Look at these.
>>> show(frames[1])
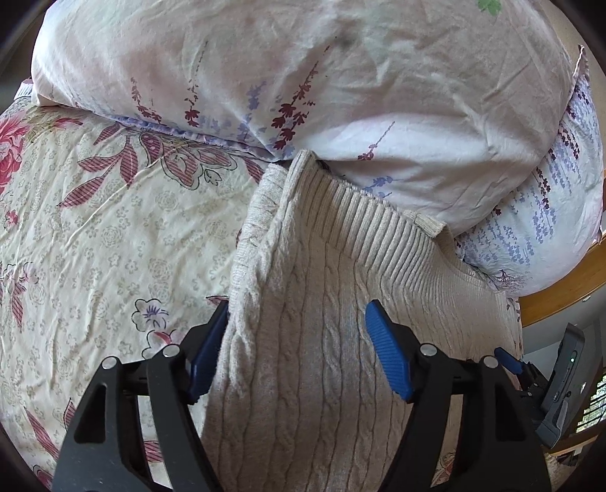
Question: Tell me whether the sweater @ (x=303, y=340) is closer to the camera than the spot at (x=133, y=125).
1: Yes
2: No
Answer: 1

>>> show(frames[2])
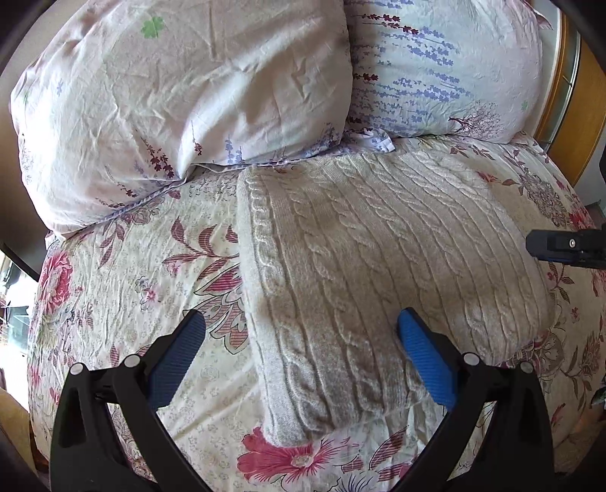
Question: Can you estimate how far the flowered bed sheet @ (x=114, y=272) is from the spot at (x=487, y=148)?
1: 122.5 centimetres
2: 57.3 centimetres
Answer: 2

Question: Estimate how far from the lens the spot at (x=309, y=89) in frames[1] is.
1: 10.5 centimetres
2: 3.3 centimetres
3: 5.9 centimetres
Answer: 1

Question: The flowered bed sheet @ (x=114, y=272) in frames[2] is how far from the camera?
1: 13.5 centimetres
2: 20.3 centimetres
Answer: 2

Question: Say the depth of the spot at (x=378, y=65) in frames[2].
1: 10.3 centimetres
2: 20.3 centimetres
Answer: 2

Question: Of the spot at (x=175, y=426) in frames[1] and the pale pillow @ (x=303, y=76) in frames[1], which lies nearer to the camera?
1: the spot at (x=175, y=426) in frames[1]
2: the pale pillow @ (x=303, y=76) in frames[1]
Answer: 1

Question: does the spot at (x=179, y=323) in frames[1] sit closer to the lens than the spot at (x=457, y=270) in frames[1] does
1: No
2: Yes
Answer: 2

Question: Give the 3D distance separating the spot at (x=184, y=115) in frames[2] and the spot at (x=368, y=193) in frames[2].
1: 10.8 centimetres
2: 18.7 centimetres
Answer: 2

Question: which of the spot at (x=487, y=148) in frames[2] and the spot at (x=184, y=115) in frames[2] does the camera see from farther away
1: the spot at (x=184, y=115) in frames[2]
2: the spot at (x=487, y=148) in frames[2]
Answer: 2

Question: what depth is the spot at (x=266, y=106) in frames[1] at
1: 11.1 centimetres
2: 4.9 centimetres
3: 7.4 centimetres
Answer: 1

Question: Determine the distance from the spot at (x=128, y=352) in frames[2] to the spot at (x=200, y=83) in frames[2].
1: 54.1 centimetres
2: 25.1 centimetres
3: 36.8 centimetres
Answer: 2

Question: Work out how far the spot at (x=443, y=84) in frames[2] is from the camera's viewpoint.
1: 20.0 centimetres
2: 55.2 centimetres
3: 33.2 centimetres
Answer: 1

